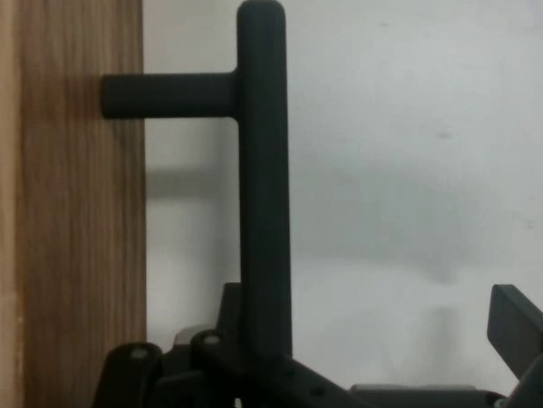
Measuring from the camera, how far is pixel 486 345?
236 mm

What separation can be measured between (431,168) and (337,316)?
77mm

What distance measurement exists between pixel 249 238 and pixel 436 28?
0.513 ft

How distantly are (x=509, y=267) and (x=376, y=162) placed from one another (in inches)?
2.83

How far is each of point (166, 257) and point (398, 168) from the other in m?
0.11

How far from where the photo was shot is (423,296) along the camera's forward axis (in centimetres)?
23.7

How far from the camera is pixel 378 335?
0.779 feet

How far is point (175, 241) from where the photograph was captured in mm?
243

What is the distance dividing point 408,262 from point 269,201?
12.2 centimetres

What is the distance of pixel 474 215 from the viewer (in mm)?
237

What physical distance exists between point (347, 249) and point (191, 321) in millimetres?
75

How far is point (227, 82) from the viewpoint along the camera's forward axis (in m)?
0.14

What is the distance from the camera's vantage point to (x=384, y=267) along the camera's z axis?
238mm

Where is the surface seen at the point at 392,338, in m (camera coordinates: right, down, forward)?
(0.052, 0.058, 0.237)

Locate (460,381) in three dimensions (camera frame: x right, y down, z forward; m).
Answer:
(0.080, 0.076, 0.236)

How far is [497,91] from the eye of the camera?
23.8 cm

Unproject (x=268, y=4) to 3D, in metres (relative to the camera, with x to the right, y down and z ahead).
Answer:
(-0.001, -0.050, 0.138)

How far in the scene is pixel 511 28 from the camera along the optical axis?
0.785 ft
